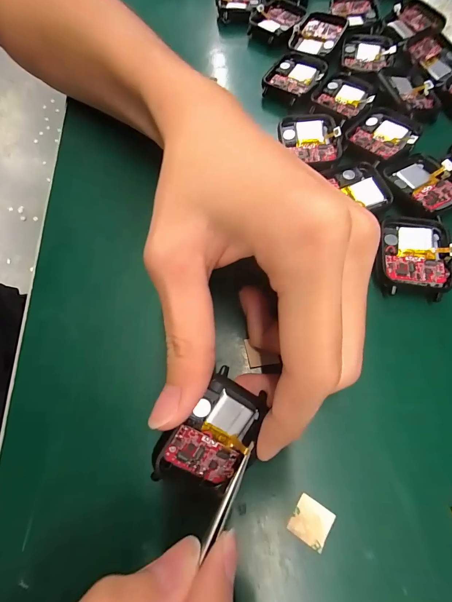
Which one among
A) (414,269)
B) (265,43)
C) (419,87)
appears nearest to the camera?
(414,269)

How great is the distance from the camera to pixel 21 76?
4.360 feet

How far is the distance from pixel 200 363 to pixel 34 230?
4.156ft

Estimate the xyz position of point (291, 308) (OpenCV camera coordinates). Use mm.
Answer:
(20, 2, 89)

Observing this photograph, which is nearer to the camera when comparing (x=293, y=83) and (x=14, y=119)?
(x=293, y=83)

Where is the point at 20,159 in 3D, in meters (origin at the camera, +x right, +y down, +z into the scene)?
(-0.902, -0.624, 1.265)

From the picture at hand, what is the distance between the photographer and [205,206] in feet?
0.341

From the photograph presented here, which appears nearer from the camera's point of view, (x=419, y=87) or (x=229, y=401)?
(x=229, y=401)

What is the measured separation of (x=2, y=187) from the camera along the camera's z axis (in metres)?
1.203

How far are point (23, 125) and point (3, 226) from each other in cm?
55.4

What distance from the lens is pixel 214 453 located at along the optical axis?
0.116m

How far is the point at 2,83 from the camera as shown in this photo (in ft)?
4.326

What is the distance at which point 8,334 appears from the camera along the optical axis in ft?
0.942

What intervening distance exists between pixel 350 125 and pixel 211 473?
8.47 inches

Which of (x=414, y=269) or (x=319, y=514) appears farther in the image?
(x=414, y=269)

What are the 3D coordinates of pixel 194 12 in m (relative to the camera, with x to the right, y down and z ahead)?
(-0.032, -0.294, 0.292)

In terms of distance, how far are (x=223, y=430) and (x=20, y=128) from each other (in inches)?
67.82

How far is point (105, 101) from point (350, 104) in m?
0.161

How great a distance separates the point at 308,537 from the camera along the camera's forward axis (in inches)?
4.63

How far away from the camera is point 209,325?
0.354ft

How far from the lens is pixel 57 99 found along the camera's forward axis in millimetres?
1309

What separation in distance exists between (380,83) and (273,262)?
0.197 metres

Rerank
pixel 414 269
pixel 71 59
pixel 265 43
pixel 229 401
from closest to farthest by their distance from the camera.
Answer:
pixel 229 401
pixel 414 269
pixel 71 59
pixel 265 43
